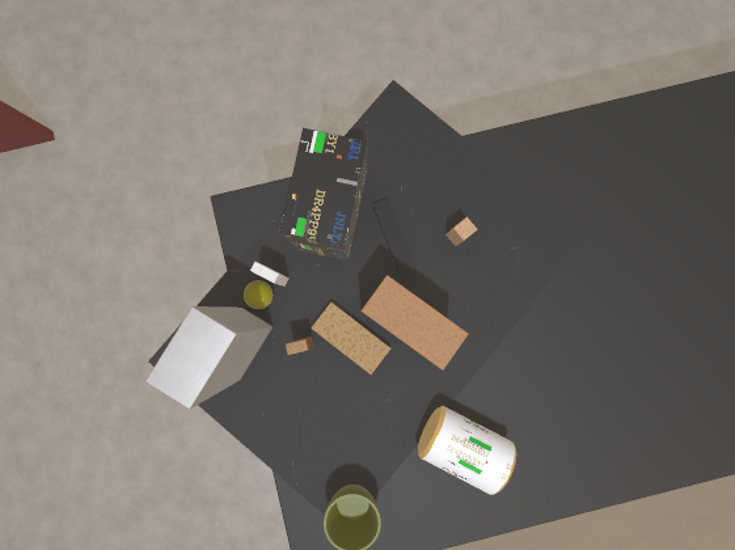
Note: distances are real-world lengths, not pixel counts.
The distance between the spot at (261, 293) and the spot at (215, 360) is 7 inches.
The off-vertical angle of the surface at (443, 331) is 90 deg.
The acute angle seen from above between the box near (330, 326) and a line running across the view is 38 deg.
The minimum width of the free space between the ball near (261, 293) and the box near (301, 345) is 2 inches.
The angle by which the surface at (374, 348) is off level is 0 deg.
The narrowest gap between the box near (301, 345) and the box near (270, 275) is 3 inches.
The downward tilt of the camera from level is 86 deg.
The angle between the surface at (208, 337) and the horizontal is 0 deg.
